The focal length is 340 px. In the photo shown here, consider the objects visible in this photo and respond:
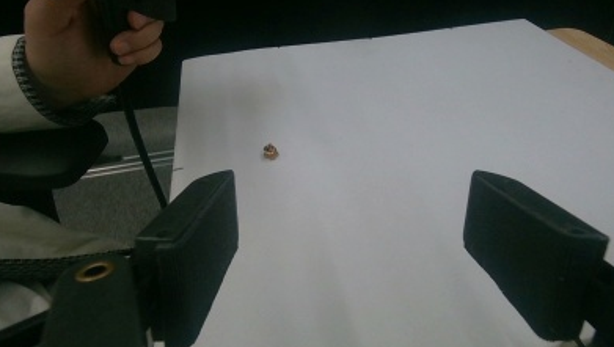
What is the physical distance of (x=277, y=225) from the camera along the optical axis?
0.255 m

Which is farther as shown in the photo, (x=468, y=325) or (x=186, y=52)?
(x=186, y=52)

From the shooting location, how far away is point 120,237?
45.20 inches

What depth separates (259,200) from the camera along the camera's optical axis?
27.3 centimetres

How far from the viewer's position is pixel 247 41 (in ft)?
3.873

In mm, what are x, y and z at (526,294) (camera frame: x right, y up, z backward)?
(51, -28, -77)

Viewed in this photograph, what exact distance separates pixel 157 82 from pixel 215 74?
1.133 meters

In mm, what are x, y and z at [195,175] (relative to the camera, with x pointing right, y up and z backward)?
(-96, -1, -296)

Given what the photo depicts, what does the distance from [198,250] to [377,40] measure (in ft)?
1.533

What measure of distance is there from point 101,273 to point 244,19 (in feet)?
3.940

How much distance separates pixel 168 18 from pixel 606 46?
59.7 centimetres

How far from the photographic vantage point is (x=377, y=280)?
0.221 m

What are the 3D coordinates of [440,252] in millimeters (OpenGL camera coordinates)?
(92, -54, -233)

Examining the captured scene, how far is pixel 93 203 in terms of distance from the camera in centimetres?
125.4

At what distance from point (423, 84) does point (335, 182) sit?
190 mm

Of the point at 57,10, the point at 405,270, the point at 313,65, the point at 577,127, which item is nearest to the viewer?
the point at 405,270

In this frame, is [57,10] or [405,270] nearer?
[405,270]

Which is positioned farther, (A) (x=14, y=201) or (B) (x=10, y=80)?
(A) (x=14, y=201)

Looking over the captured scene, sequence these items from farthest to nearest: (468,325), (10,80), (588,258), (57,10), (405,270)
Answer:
(10,80), (57,10), (405,270), (468,325), (588,258)

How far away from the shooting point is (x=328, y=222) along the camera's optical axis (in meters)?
0.255

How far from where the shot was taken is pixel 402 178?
0.934ft

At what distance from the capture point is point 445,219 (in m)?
0.253

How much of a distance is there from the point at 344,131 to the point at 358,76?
0.111m
